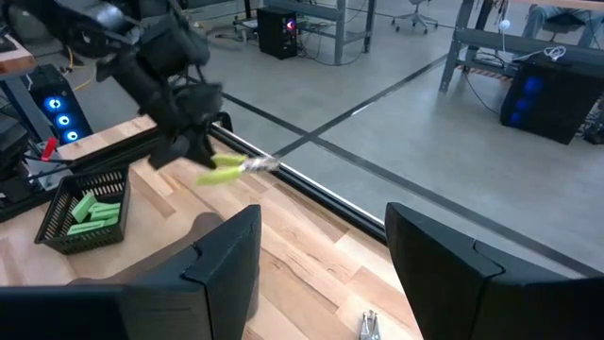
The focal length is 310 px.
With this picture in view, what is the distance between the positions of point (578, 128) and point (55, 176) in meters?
2.735

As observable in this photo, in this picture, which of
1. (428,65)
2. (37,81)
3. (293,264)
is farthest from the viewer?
(428,65)

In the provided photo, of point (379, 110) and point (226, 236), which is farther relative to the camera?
point (379, 110)

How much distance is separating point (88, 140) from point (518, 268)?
86.0cm

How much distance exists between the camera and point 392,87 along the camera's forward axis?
286.8 cm

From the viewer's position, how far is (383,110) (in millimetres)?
2531

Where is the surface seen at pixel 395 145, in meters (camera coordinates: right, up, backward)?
(0.663, 0.154, -2.140)

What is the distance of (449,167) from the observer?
1.942 metres

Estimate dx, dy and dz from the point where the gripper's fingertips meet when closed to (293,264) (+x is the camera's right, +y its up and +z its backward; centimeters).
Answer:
(-2.0, -12.4, -34.4)

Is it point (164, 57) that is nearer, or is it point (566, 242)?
point (164, 57)

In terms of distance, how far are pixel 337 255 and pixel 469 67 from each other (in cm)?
277.4

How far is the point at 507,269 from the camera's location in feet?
0.209

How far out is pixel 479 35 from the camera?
7.752 feet

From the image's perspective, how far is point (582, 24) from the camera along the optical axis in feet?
8.794

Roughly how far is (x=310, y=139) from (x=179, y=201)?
169.3 centimetres

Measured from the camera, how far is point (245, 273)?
0.277 ft

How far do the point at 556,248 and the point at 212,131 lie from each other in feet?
5.435

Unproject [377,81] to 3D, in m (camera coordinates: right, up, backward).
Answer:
(0.748, 0.832, -2.966)

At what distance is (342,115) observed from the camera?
2465 millimetres

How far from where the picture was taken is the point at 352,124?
2.359m

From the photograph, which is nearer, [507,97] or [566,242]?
[566,242]

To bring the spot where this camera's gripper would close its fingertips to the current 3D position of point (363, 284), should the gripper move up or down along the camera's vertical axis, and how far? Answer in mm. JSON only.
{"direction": "down", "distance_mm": 143}

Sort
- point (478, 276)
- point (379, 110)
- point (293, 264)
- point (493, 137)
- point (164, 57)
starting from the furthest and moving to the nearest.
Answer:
point (379, 110) → point (493, 137) → point (293, 264) → point (164, 57) → point (478, 276)

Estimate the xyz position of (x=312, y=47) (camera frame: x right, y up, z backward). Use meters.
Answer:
(0.142, 1.381, -3.531)

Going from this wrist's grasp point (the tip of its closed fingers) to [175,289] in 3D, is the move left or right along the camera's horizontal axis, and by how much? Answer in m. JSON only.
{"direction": "left", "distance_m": 0.030}

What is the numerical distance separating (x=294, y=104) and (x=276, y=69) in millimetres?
823

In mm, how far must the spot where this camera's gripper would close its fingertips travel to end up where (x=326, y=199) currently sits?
437
